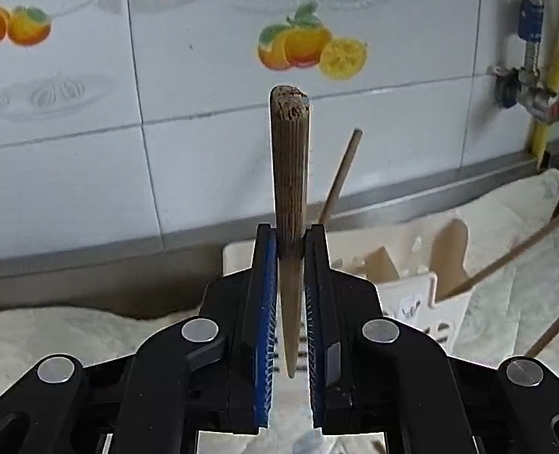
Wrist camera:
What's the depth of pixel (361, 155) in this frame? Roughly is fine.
45 cm.
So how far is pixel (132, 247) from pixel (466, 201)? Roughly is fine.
35 cm.
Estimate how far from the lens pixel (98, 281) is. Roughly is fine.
39 cm.
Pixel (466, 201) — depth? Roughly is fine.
49 cm.
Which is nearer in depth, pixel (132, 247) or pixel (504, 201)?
Pixel (132, 247).
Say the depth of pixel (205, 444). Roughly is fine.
36 cm.
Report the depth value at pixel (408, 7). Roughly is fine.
37 cm.
